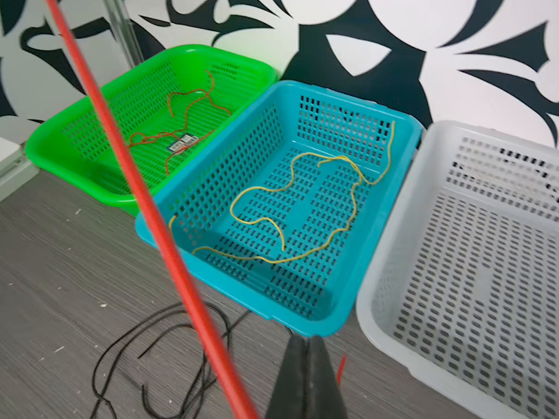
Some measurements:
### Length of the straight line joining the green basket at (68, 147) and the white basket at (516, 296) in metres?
0.683

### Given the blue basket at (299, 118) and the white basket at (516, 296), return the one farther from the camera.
blue basket

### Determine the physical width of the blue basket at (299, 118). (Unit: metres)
0.256

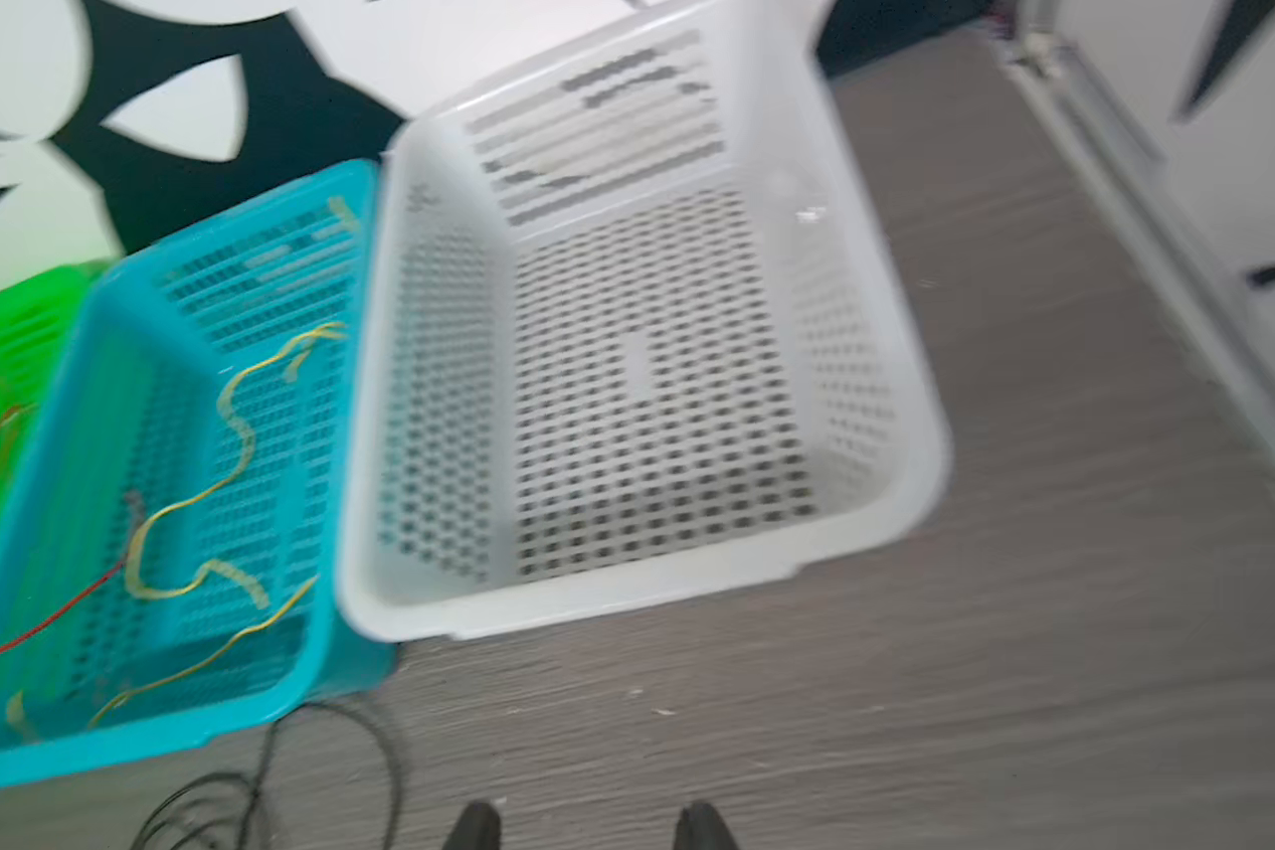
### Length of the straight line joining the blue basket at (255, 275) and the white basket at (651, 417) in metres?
0.336

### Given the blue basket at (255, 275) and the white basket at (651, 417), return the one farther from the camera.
blue basket

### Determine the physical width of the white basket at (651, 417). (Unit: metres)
0.264

